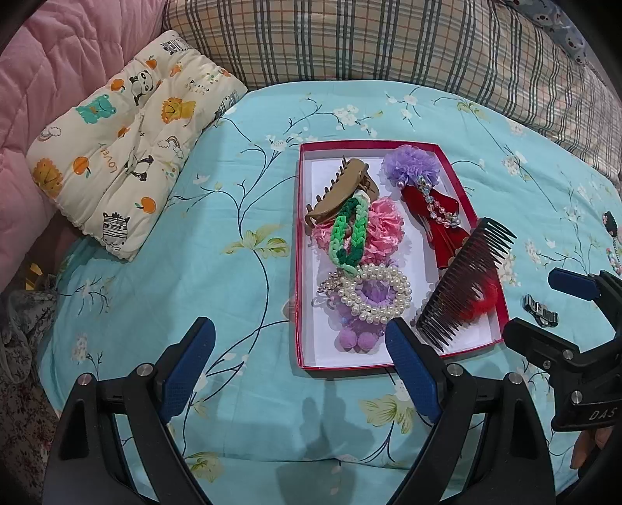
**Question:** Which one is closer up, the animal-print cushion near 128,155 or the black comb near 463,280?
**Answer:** The black comb.

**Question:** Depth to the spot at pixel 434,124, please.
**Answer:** Approx. 322 mm.

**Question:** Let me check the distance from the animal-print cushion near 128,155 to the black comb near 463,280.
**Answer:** Approx. 454 mm.

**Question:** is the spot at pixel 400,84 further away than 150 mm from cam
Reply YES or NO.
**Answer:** YES.

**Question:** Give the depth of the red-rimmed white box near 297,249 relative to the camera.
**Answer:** Approx. 231 mm.

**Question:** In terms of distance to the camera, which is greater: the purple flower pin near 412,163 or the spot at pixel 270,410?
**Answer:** The purple flower pin near 412,163.

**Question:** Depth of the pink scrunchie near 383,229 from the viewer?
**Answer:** Approx. 232 mm.

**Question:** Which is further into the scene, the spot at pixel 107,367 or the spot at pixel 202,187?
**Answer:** The spot at pixel 202,187.

